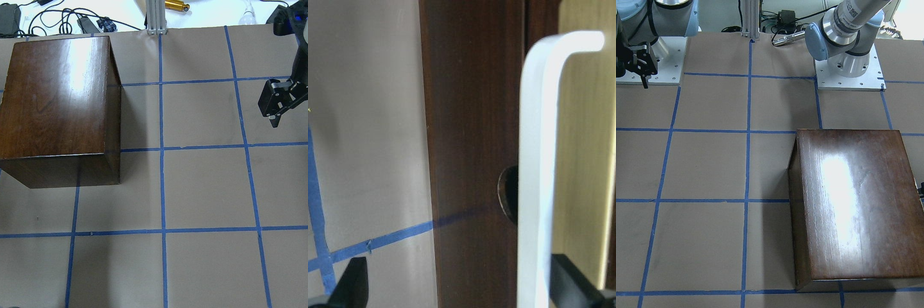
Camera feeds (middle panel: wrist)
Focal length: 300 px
Find the gripper displacement, left-right and up-down in the camera view, that aligns it with the metal handle located at x=541, y=173.
Right 3.0 cm, then up 5.5 cm.
